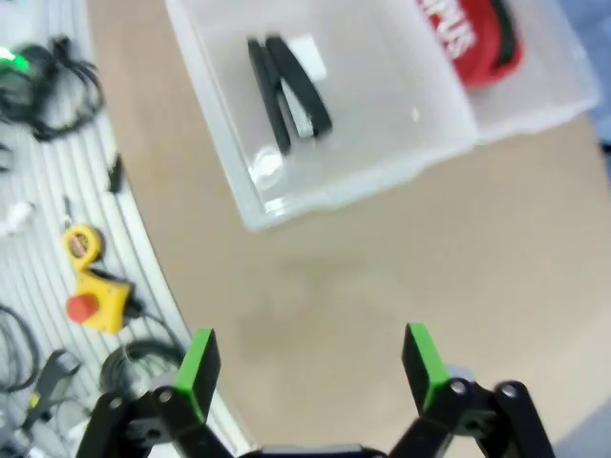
What is the distance between the camera and the surface at (414, 68) in centimetres?
30.5

Not the pixel distance, the real one: how far is the surface at (326, 338) from the surface at (414, 68) in centimetres?
29.1

how far between the surface at (389, 38) and the surface at (90, 437)
(Unit: centimetres)
39.2

